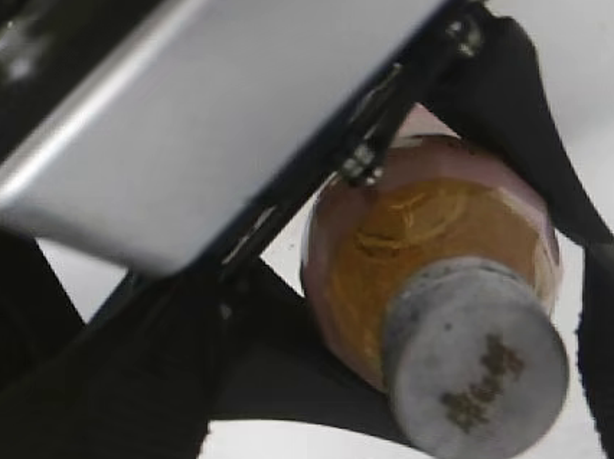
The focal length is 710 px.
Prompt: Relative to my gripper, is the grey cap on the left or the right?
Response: right

